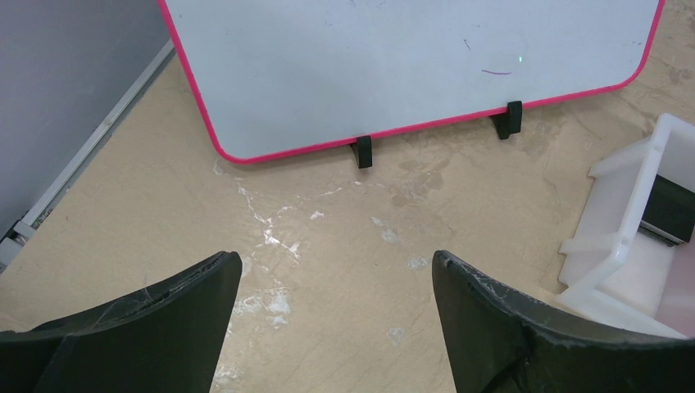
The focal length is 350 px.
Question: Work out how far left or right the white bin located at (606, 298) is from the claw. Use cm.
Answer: My estimate is 22.3 cm right.

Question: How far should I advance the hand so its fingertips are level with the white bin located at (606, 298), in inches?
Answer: That'd be 2.2 in.

